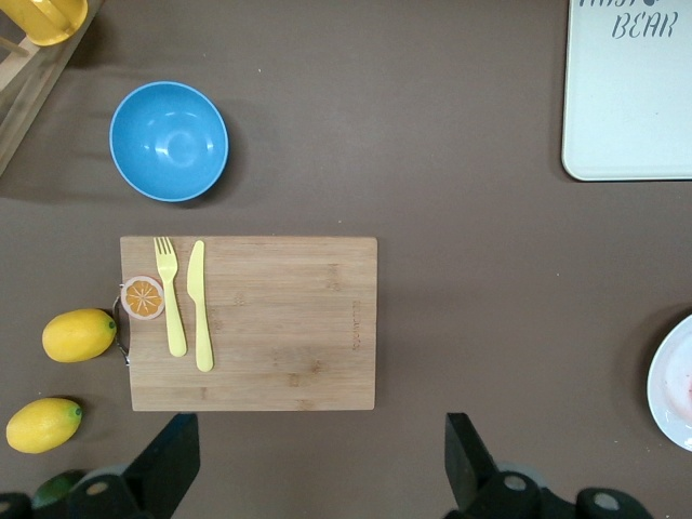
Input: I'm wondering whether the orange near [143, 292] is less wide than 0.08 metres.
Output: Yes.
Input: Tell me the distance from the camera to the orange near [143, 292]. Measure in meters. Reply in plain English.
Output: Its depth is about 0.540 metres.
Input: How far off is the plate near [668, 384] from the orange near [143, 292]? Measure in meters. Reply in plain English.
Output: It's about 0.740 metres.
Input: how far away is the plate near [668, 384] from the camera in this shot
Measure in meters. Reply in plain English.
Output: It's 0.596 metres away.
